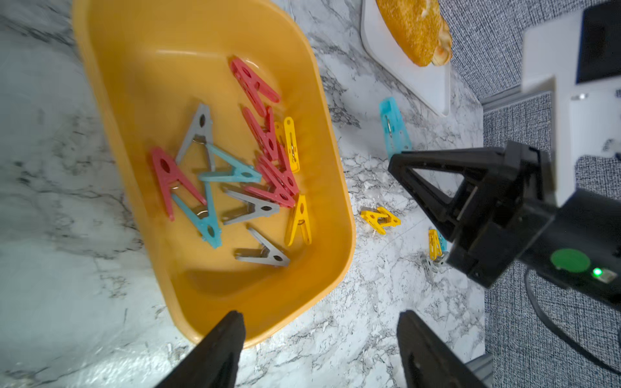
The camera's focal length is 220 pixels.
<question>If the red clothespin seen at (169, 174) were moved slightly leftward in the frame, would it get farther from the yellow clothespin seen at (369, 216) in the image?</question>
<answer>Yes.</answer>
<question>For which would a laser rangefinder at the camera measure a longer light flight time: the red clothespin seen at (169, 174) or the yellow clothespin seen at (369, 216)?</question>
<answer>The yellow clothespin.</answer>
<question>If the gripper's shell got scuffed by the yellow clothespin seen at (369, 216), which side, left or right in the camera's view, would the scuff most likely be on?</question>
<answer>Right.</answer>
<question>If this photo were flipped vertically, top to bottom, would the teal clothespin seen at (395, 134) be on the left or right side of the red clothespin seen at (169, 174)?</question>
<answer>Right.</answer>
